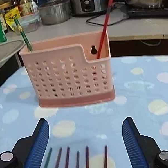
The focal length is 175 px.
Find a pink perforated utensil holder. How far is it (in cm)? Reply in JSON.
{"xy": [71, 73], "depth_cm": 35.8}
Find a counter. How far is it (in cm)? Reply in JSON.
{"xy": [141, 28], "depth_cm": 66.7}
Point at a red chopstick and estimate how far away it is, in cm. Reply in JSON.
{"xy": [104, 28], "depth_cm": 36.1}
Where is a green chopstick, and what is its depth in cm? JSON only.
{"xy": [24, 35], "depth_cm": 38.4}
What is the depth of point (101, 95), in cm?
39.0
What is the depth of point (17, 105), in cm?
44.0
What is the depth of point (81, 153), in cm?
29.2
